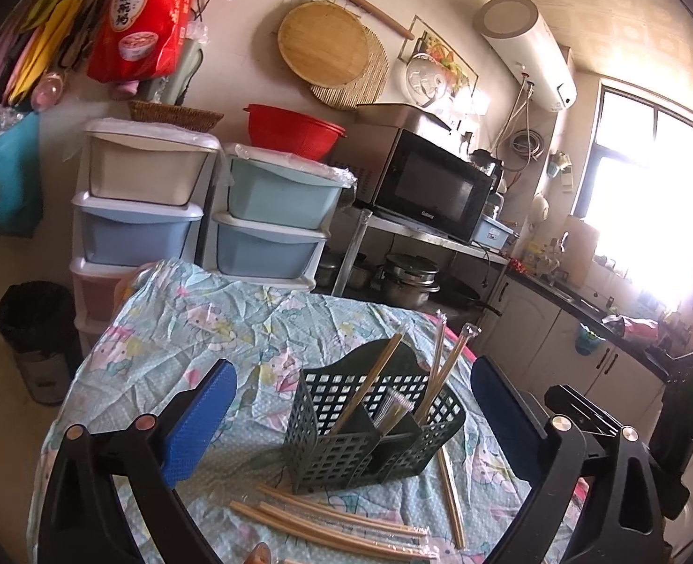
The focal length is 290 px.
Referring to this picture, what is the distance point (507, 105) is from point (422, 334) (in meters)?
1.791

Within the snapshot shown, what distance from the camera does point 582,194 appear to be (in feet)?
5.200

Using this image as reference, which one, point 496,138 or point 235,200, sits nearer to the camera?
point 235,200

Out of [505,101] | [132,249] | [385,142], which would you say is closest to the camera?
[132,249]

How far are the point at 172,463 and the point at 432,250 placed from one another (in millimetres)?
1720

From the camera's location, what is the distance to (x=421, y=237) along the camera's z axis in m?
0.947

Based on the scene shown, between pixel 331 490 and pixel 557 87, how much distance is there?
7.081 feet

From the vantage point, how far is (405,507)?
0.249 meters

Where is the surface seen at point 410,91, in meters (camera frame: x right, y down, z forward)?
(0.286, -0.856, 1.077)

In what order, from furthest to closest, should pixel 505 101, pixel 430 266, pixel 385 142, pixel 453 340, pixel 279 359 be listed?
pixel 505 101
pixel 430 266
pixel 385 142
pixel 453 340
pixel 279 359

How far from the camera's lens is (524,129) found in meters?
1.477

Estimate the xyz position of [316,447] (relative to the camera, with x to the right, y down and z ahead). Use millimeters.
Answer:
(-25, 137, 212)

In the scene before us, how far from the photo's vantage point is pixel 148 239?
0.541 m

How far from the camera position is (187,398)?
3.14 inches

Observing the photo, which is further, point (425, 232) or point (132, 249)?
point (425, 232)

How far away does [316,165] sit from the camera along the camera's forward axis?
660mm

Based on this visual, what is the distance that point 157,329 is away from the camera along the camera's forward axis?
1.239ft

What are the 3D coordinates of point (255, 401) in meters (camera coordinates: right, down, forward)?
(-0.117, 0.152, 0.335)

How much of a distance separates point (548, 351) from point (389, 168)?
1328 millimetres

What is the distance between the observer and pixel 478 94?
1.306m

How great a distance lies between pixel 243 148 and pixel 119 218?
0.315 metres

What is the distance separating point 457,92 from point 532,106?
2.673ft

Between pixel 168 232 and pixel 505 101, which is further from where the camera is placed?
pixel 505 101
